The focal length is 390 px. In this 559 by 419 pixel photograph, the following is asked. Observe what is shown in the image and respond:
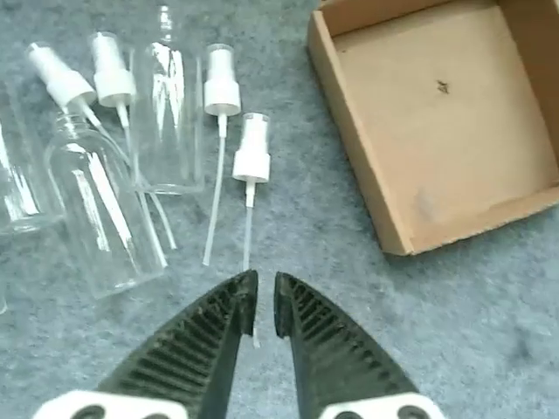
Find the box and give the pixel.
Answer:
(348, 130)

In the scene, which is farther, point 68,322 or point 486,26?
point 486,26

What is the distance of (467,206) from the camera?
0.884 feet

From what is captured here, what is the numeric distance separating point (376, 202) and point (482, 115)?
108mm

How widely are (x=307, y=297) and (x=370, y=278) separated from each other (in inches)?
6.09

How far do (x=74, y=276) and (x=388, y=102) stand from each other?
23.4 cm

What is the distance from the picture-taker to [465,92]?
27.6cm

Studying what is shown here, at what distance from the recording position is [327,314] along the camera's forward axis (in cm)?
10.9

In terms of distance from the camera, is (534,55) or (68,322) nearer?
(68,322)

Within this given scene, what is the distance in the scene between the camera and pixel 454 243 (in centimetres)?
26.8

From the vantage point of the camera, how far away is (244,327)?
0.117 metres

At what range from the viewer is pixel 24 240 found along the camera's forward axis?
9.67 inches

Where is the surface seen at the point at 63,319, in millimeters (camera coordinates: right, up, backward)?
(-140, -68, -246)

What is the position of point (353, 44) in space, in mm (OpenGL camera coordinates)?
(44, 114, -271)

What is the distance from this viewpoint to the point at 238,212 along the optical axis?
0.258m

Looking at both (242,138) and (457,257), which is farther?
(457,257)

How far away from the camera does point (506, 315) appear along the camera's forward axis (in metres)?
0.268

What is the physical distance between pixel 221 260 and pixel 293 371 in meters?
0.085
